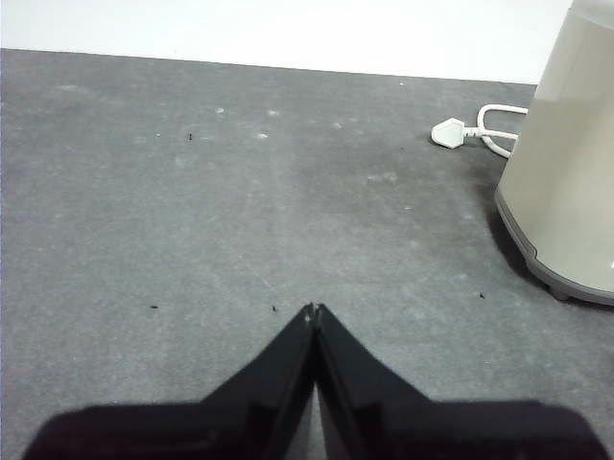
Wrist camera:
camera range to the spot at pixel (185, 302)	27.0cm
depth diff the spot at pixel (136, 174) - the spot at pixel (401, 347)	12.3cm
depth to the spot at pixel (15, 86)	51.5cm
depth of the spot at pixel (582, 244)	27.9cm
depth to the spot at pixel (512, 246)	35.7cm
range to the spot at pixel (557, 333)	28.3cm
the spot at pixel (512, 246) → the spot at pixel (185, 302) length	25.8cm
